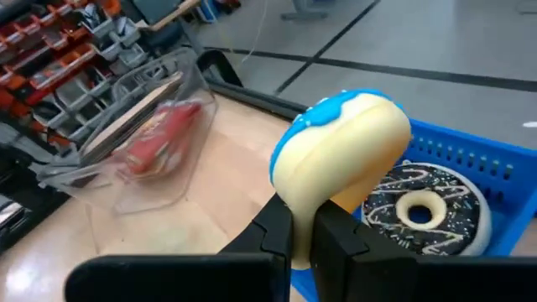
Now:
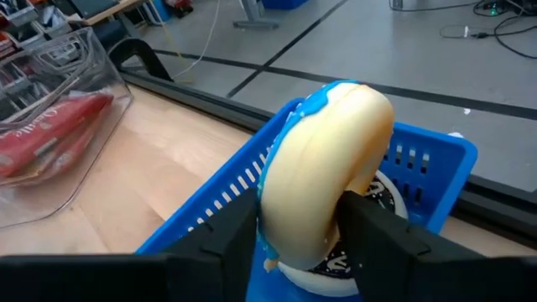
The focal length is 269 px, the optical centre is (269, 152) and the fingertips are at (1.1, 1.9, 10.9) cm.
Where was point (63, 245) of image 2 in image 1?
[187, 230]
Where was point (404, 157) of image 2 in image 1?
[488, 165]
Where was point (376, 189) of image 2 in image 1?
[462, 191]
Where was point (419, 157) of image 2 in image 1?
[502, 165]
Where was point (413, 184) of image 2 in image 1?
[495, 189]
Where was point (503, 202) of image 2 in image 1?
out of view
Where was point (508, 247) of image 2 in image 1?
out of view
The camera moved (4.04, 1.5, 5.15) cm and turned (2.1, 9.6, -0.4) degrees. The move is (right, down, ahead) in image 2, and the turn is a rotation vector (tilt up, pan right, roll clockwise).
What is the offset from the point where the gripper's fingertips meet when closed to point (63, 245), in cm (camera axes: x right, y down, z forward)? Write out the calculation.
In image 1: (187, 230)
Lens distortion: small
Without the rotation = (187, 230) rotated by (-2.1, -9.6, 0.4) degrees = (133, 246)
Parallax in x = 133 − 63 = 70 px
Pixels from centre = 133 − 269 = -136 px
Depth = (focal length × move right − pixels from centre × move ahead) / parallax = (269 × 4.04 − (-136) × 5.15) / 70 = (1086.76 − (-700.4)) / 70 = 1787.16 / 70 = 25.5 cm
Right of the camera ≈ -19.9 cm
Down from the camera ≈ 9.0 cm
Offset = (right, down, depth) − fingertips = (-19.9, 9.0, 25.5) − (1.1, 1.9, 10.9) = (-21.0, 7.1, 14.6) cm
Would the fingertips close on that exact spot? no
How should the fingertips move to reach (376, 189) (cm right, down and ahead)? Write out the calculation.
In image 1: (462, 191)
Lens distortion: small, but the point shifts too little to triangulate reliably
Depth ≈ 15.4 cm
Right of the camera = (x − centre x) × depth / focal length = (376 − 269) × 15.4 / 269 = 6.1 cm
Down from the camera = (y − centre y) × depth / focal length = (189 − 152) × 15.4 / 269 = 2.1 cm
Offset = (right, down, depth) − fingertips = (6.1, 2.1, 15.4) − (1.1, 1.9, 10.9) = (5.0, 0.2, 4.5) cm
Would the fingertips close on that exact spot? no
